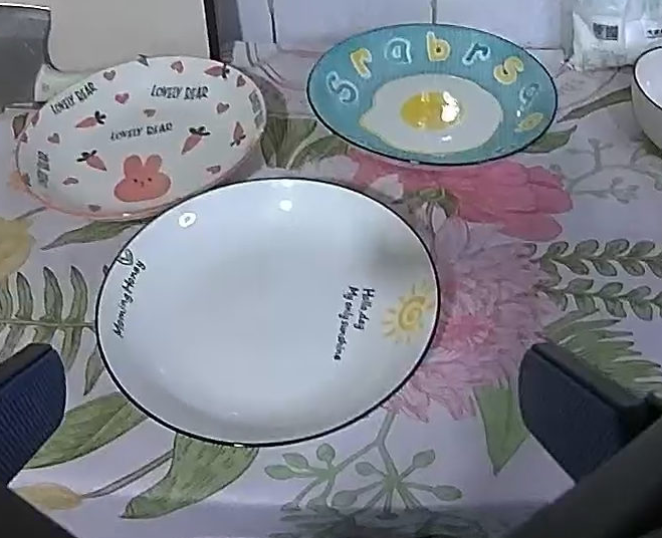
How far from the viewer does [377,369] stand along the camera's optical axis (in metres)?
0.428

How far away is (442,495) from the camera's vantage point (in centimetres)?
38.1

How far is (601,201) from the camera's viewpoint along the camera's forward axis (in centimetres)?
52.9

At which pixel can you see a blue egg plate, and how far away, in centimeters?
(432, 92), 62.1 centimeters

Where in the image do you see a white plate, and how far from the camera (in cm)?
(266, 306), 47.5 cm

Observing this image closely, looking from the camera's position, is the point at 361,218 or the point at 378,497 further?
the point at 361,218

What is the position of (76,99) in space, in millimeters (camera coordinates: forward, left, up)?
(608, 218, 143)

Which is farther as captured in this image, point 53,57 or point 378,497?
point 53,57

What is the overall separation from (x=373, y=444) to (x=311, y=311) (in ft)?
0.329

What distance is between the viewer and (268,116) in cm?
61.5

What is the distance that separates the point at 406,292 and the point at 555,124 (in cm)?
23.5

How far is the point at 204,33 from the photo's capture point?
2.057 feet

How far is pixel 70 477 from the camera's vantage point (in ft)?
1.289

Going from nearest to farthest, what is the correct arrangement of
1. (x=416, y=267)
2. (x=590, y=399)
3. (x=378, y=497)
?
(x=590, y=399) → (x=378, y=497) → (x=416, y=267)

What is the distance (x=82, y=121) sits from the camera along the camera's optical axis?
604 millimetres

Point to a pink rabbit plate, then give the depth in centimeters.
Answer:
(141, 138), 59.8 centimeters

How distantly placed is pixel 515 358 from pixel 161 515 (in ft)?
0.731

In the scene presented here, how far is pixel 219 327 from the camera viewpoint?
18.30 inches

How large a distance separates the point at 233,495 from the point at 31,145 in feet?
1.116

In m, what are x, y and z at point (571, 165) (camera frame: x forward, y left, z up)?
(0.558, -0.187, 0.077)
